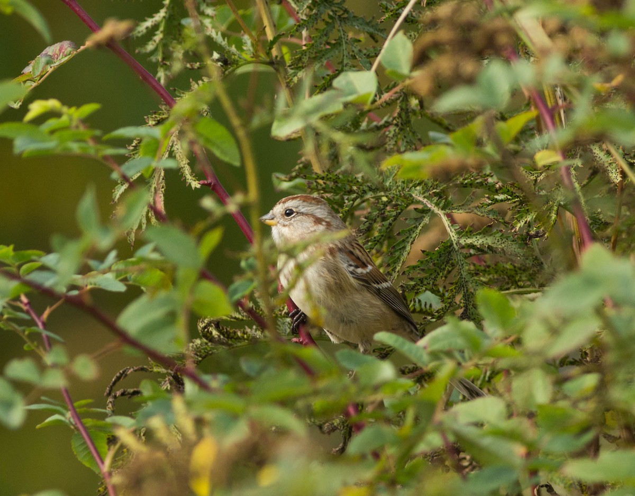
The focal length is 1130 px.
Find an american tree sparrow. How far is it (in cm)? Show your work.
Position in the image: (338, 278)
Endpoints: (273, 206), (468, 396)
Size in pixels = sqrt((468 - 273)^2 + (396 - 206)^2) = 272 px
Physical size ≈ 13.2 cm
Distance from the camera = focal length * physical size / size in pixels = 1130 * 13.2 / 272 = 54.8 cm
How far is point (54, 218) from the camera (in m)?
0.698
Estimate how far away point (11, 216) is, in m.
0.697
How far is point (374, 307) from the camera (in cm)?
55.2
